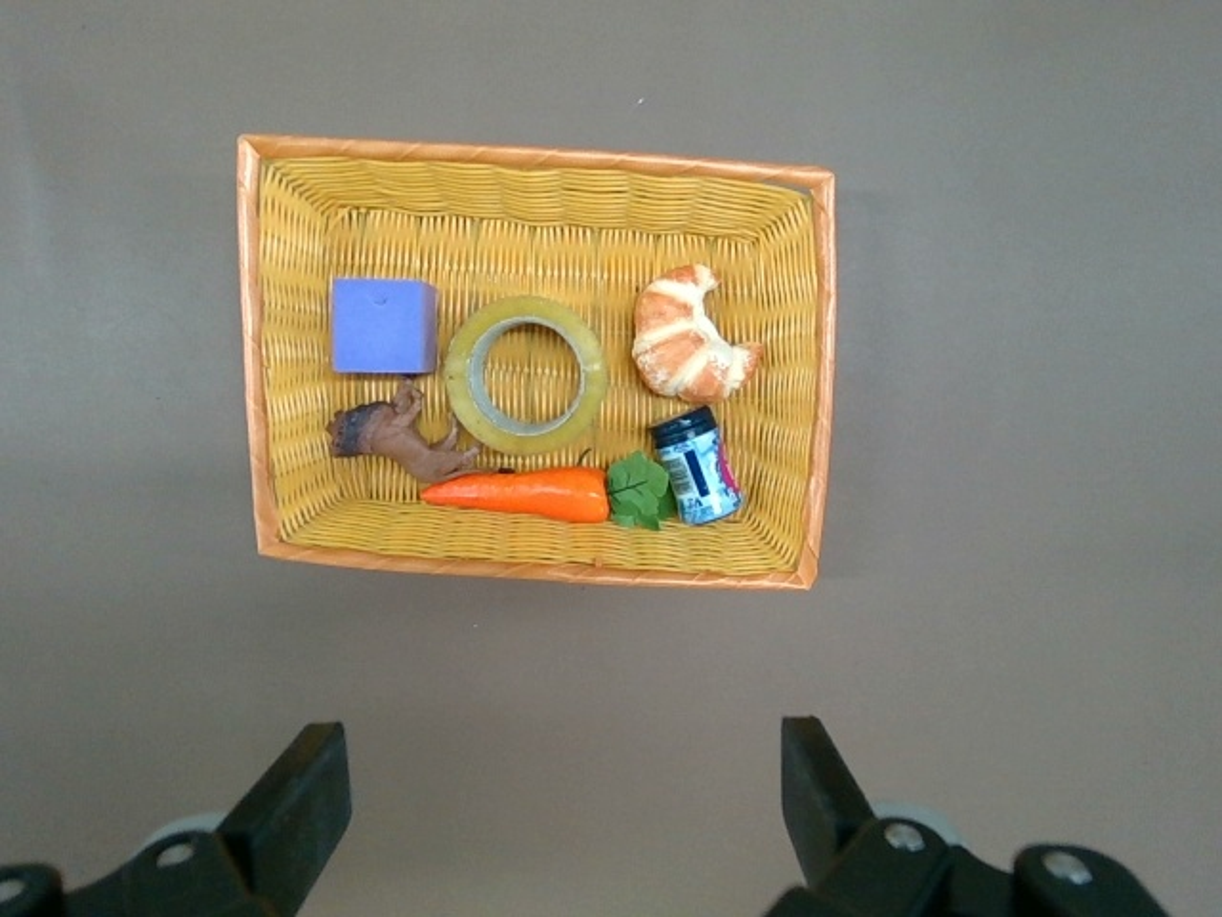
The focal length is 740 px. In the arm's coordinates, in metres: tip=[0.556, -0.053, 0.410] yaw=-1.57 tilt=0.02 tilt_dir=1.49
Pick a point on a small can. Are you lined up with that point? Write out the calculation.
Small can: at (690, 444)
Spot straight below the gripper: (608, 485)
Offset right in the picture ≈ 0.058 m
Offset up in the picture ≈ 0.030 m
Picture right, in the arm's axes = (cos(yaw), sin(yaw)) = (cos(-1.57), sin(-1.57)) = (0.001, -1.000)
Picture up, in the arm's axes = (-sin(yaw), cos(yaw)) = (1.000, 0.001)
Move = offset right × picture right + offset up × picture up = 0.058 × (0.001, -1.000) + 0.030 × (1.000, 0.001) = (0.030, -0.058) m
Goal = tip + move = (0.556, -0.053) + (0.030, -0.058) = (0.586, -0.111) m
Distance to move = √(0.030² + (-0.058)²) = 0.065 m
Lined up (within 0.02 m)? 0.065 ≥ 0.02, so no
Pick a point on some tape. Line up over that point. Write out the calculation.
Tape: at (516, 438)
Spot straight below the gripper: (608, 485)
Offset right in the picture ≈ -0.064 m
Offset up in the picture ≈ 0.036 m
Picture right, in the arm's axes = (cos(yaw), sin(yaw)) = (cos(-1.57), sin(-1.57)) = (0.001, -1.000)
Picture up, in the arm's axes = (-sin(yaw), cos(yaw)) = (1.000, 0.001)
Move = offset right × picture right + offset up × picture up = -0.064 × (0.001, -1.000) + 0.036 × (1.000, 0.001) = (0.036, 0.064) m
Goal = tip + move = (0.556, -0.053) + (0.036, 0.064) = (0.592, 0.011) m
Distance to move = √(0.036² + 0.064²) = 0.073 m
Lined up to begin with (within 0.02 m)? 0.073 ≥ 0.02, so no
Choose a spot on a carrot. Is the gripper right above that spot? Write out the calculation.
Carrot: at (569, 495)
Spot straight below the gripper: (608, 485)
Offset right in the picture ≈ -0.028 m
Offset up in the picture ≈ -0.007 m
Picture right, in the arm's axes = (cos(yaw), sin(yaw)) = (cos(-1.57), sin(-1.57)) = (0.001, -1.000)
Picture up, in the arm's axes = (-sin(yaw), cos(yaw)) = (1.000, 0.001)
Move = offset right × picture right + offset up × picture up = -0.028 × (0.001, -1.000) + (-0.007) × (1.000, 0.001) = (-0.007, 0.028) m
Goal = tip + move = (0.556, -0.053) + (-0.007, 0.028) = (0.549, -0.025) m
Distance to move = √((-0.007)² + 0.028²) = 0.029 m
Lined up (within 0.02 m)? 0.029 ≥ 0.02, so no
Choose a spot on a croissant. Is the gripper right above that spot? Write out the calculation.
Croissant: at (684, 362)
Spot straight below the gripper: (608, 485)
Offset right in the picture ≈ 0.055 m
Offset up in the picture ≈ 0.088 m
Picture right, in the arm's axes = (cos(yaw), sin(yaw)) = (cos(-1.57), sin(-1.57)) = (0.001, -1.000)
Picture up, in the arm's axes = (-sin(yaw), cos(yaw)) = (1.000, 0.001)
Move = offset right × picture right + offset up × picture up = 0.055 × (0.001, -1.000) + 0.088 × (1.000, 0.001) = (0.088, -0.055) m
Goal = tip + move = (0.556, -0.053) + (0.088, -0.055) = (0.644, -0.108) m
Distance to move = √(0.088² + (-0.055)²) = 0.104 m
Lined up (within 0.02 m)? 0.104 ≥ 0.02, so no
